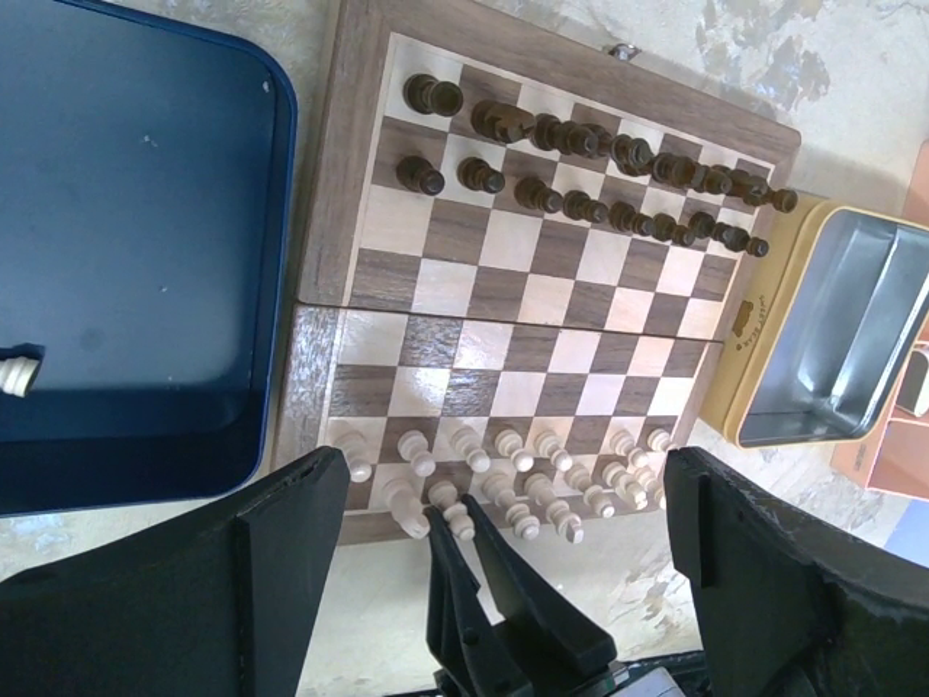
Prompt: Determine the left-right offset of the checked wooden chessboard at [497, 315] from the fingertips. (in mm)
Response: left by 19 millimetres

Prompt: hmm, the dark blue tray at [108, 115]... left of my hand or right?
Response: left

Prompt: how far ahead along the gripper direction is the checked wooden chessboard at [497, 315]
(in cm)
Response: 16.1 centimetres

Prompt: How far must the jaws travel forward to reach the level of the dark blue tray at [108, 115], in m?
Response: 0.148 metres

